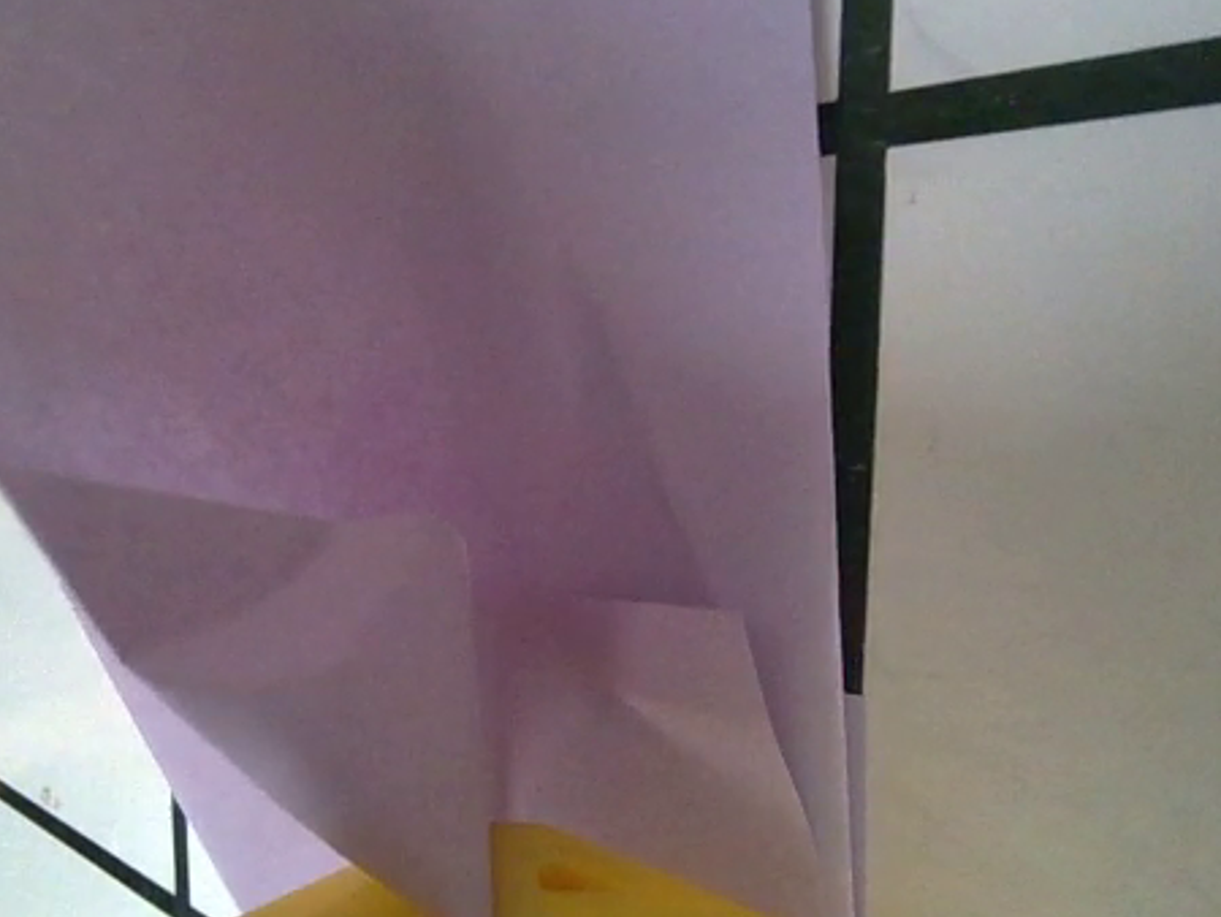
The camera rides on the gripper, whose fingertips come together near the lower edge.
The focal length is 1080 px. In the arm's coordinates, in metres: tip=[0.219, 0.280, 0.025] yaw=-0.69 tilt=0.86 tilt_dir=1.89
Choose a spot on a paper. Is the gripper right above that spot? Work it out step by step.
Paper: at (354, 172)
Spot straight below the gripper: (585, 842)
Error right in the image: about -0.022 m
Error up in the image: about 0.066 m
Image right, in the arm's axes = (cos(yaw), sin(yaw)) = (cos(-0.69), sin(-0.69)) = (0.771, -0.637)
Image up, in the arm's axes = (-sin(yaw), cos(yaw)) = (0.637, 0.771)
Move = error right * image right + error up * image up = -0.022 * (0.771, -0.637) + 0.066 * (0.637, 0.771) = (0.025, 0.065) m
Goal = tip + move = (0.219, 0.280) + (0.025, 0.065) = (0.244, 0.345) m
Distance to move = sqrt(0.025^2 + 0.065^2) = 0.070 m
Lined up (within 0.02 m)? 0.070 >= 0.02, so no
